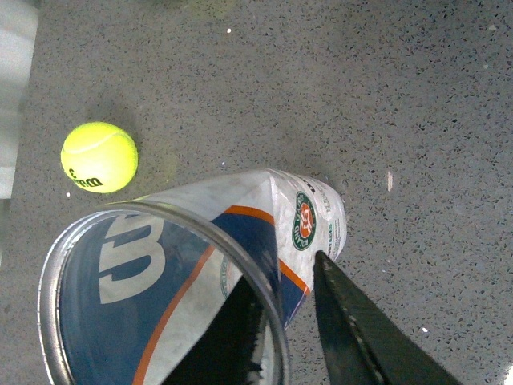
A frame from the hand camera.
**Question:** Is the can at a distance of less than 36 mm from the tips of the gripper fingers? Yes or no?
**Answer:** no

